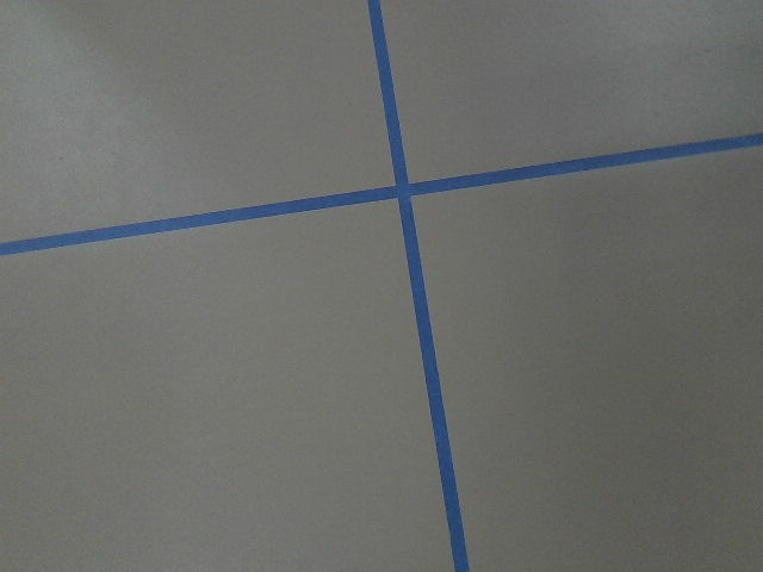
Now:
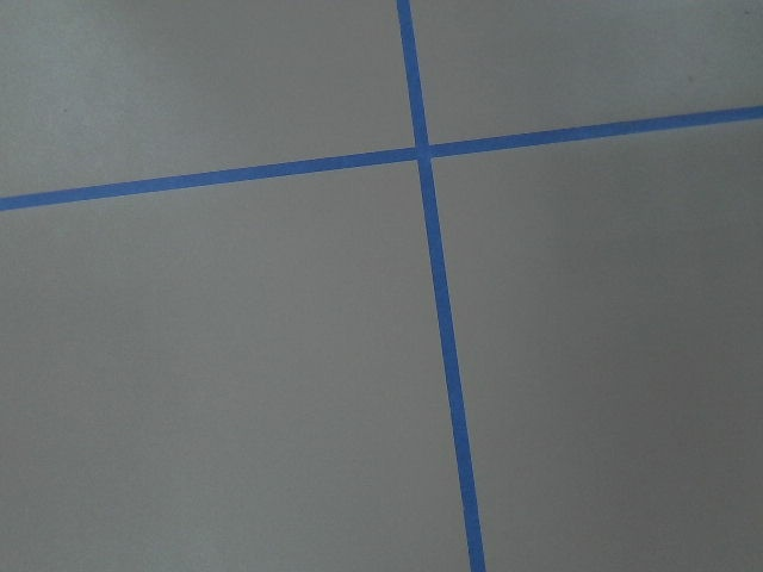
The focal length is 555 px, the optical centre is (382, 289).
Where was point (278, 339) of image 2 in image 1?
[267, 373]
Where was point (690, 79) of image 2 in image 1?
[656, 115]
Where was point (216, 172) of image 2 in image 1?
[205, 214]
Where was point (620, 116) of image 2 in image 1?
[590, 152]
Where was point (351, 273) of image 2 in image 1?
[336, 308]
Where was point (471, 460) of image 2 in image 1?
[456, 488]
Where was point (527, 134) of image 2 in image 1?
[502, 171]
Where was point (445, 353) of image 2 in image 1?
[428, 383]
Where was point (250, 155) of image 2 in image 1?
[238, 197]
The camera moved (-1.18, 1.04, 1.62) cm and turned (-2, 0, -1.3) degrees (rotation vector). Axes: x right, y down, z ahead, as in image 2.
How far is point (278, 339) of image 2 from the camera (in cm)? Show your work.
Match in image 1: (267, 373)
Lens distortion: small
Without the rotation = (267, 373) rotated by (2, 0, 1.3) degrees = (266, 351)
Parallax in x = 266 - 278 = -12 px
Pixels from centre = 266 - 382 = -116 px
Depth = (focal length · move right - pixels from centre · move ahead) / parallax = (555 · (-1.18) - (-116) · 1.62) / (-12) = (-654.9 - (-187.92)) / (-12) = -466.98 / (-12) = 38.9 cm
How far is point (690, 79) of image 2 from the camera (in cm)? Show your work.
Match in image 1: (656, 115)
Lens distortion: small
Without the rotation = (656, 115) rotated by (2, 0, 1.3) degrees = (663, 100)
Parallax in x = 663 - 690 = -27 px
Pixels from centre = 663 - 382 = 281 px
Depth = (focal length · move right - pixels from centre · move ahead) / parallax = (555 · (-1.18) - 281 · 1.62) / (-27) = (-654.9 - 455.22) / (-27) = -1110.12 / (-27) = 41.1 cm
